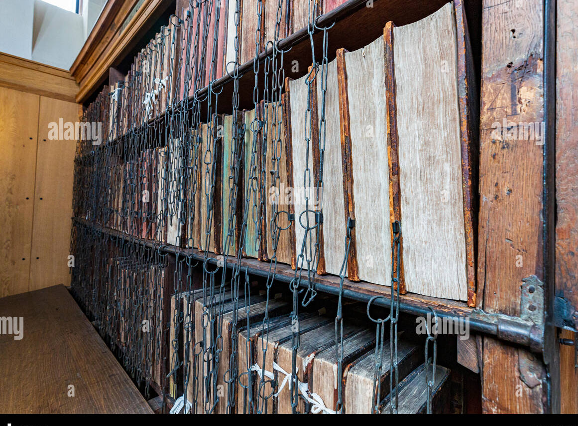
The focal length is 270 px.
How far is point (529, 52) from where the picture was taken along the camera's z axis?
0.32 m

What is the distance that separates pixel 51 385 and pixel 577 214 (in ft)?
4.97

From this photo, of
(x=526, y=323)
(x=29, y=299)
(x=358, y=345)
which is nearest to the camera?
(x=526, y=323)

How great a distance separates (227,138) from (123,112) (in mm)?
1000

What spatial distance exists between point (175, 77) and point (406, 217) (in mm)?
917

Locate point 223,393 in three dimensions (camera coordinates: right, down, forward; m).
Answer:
(-0.16, 0.44, 0.66)

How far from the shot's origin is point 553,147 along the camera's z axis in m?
0.32

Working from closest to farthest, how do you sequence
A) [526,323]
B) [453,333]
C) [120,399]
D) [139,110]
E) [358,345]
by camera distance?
[526,323]
[453,333]
[358,345]
[120,399]
[139,110]

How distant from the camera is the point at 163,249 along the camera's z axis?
3.11 feet

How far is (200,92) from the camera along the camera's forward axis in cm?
79

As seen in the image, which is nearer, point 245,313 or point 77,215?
point 245,313

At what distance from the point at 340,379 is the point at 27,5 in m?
3.06

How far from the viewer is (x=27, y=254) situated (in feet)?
6.50

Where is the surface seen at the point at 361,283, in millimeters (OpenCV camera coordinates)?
(123, 119, 455)

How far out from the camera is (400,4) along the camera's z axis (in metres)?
0.45

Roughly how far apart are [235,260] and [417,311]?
0.45 meters

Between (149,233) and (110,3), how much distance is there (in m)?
1.20

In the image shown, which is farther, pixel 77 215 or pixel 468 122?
pixel 77 215

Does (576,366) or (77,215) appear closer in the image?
(576,366)

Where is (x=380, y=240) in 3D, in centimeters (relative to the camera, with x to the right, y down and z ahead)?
(15, 4, 43)

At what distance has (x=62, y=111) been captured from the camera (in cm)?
215

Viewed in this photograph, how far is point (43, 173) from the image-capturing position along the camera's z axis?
2.06m

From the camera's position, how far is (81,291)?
1927 mm
